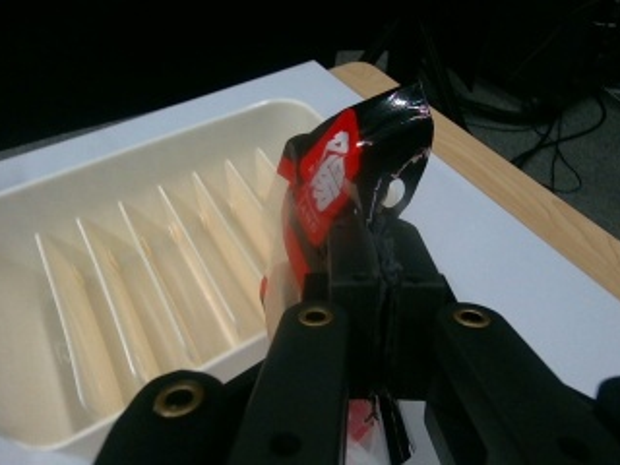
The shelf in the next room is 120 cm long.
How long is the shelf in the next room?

120 cm

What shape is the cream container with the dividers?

Rectangular with rounded corners

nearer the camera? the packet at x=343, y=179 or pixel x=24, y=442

the packet at x=343, y=179

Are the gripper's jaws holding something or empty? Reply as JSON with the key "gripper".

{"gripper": "holding"}

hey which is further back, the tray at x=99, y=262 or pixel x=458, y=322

the tray at x=99, y=262

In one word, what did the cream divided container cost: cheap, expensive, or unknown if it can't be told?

Unknown

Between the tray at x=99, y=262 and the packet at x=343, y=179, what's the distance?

22.1 cm

